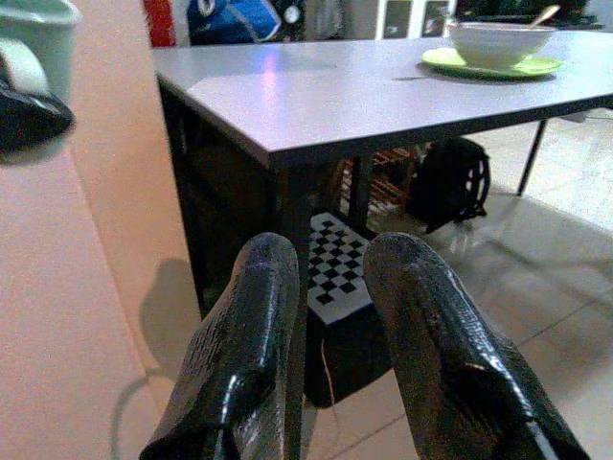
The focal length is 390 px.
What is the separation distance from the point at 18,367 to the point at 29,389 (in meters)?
0.043

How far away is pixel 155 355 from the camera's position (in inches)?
23.03

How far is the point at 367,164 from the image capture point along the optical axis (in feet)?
4.403

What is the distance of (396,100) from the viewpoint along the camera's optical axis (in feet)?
1.531

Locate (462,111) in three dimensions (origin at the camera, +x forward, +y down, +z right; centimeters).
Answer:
(42.6, -12.4, 17.4)

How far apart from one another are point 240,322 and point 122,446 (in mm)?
745

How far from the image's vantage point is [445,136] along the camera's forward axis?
40.6 centimetres

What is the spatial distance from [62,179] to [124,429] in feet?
1.458

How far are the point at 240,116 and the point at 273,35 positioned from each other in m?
0.920

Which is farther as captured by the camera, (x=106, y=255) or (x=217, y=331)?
(x=106, y=255)

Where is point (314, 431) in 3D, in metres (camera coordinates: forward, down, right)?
(0.857, 0.462, 0.023)

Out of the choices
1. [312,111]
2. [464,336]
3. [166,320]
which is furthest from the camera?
[166,320]

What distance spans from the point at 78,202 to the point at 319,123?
0.282m

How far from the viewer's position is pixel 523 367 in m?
0.060

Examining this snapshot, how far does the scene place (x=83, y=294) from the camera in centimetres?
48.6

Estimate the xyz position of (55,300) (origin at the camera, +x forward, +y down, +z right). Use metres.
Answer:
(0.471, 0.093, -0.304)

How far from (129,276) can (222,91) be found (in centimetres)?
26.3

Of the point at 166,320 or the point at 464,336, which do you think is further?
the point at 166,320

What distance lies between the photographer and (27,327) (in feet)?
1.541

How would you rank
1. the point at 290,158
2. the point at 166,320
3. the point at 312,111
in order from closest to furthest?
the point at 290,158 < the point at 312,111 < the point at 166,320

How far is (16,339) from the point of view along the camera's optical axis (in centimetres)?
47.1

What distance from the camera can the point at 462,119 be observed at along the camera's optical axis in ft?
1.323

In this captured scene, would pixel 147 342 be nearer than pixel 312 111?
No
